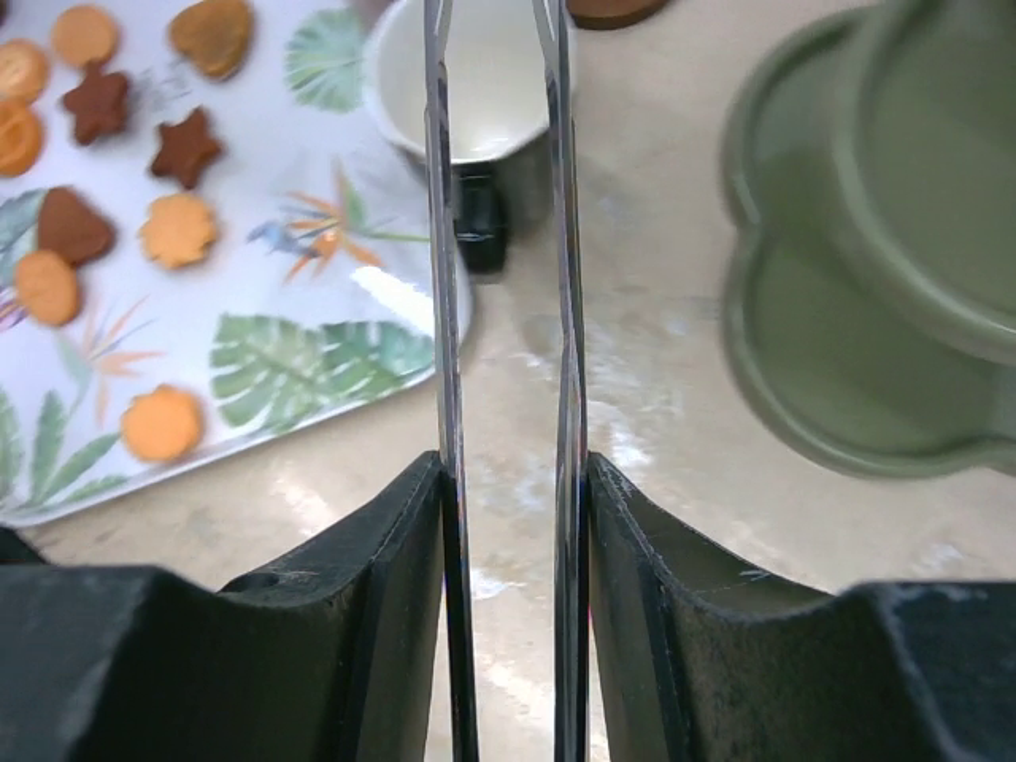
Input: After spinning the image a full circle, would the leaf-patterned tray located at (302, 324) lie right or left of centre?
Output: Left.
Input: Working up from the photo's lower edge, would the orange biscuit located at (164, 421) be met sooner than the brown leaf biscuit located at (210, 32)?
Output: Yes.
